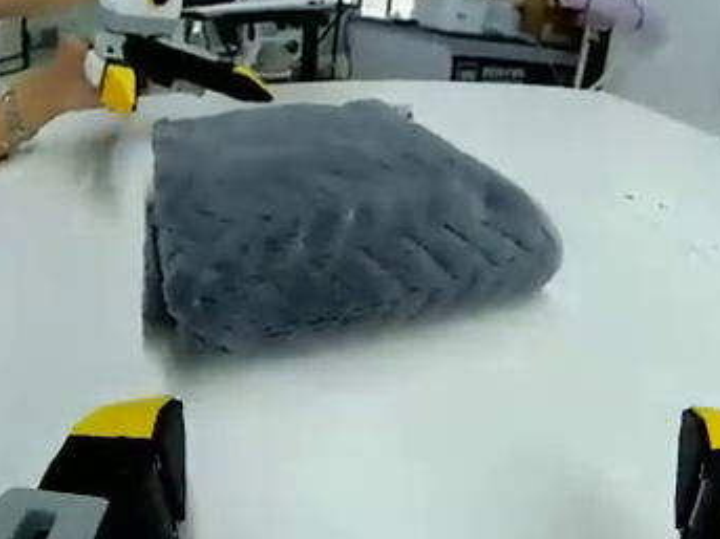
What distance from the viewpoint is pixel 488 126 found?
20.38 inches

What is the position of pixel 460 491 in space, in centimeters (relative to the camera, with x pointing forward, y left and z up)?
(13.6, -3.1, -7.7)

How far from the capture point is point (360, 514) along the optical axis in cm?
12.8

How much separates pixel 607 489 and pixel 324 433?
10.6 cm

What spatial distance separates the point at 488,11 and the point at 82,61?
241.7 cm

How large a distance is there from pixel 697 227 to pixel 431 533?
14.01 inches

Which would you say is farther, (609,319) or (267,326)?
(609,319)

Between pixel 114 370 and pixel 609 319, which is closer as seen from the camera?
pixel 114 370

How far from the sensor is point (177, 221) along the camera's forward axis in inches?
6.82

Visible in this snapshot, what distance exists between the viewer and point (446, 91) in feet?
2.238

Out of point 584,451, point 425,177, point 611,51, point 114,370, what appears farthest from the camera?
point 611,51

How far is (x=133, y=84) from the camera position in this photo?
26.4 cm

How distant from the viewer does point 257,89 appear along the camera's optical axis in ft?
1.279

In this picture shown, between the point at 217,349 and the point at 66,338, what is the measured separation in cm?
7.9

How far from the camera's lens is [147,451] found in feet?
0.276

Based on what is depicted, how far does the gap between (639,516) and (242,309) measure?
0.166 metres

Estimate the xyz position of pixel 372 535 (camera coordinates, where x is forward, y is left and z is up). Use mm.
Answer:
(122, -1, -84)

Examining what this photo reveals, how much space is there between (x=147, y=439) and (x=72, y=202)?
0.277 meters

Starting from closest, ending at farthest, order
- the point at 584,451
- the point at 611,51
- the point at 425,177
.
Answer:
1. the point at 584,451
2. the point at 425,177
3. the point at 611,51

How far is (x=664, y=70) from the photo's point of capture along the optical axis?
1931mm

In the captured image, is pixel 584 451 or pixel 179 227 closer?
pixel 584 451

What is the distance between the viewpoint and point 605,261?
262 millimetres

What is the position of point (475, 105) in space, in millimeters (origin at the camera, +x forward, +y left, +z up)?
(609, -169, 241)
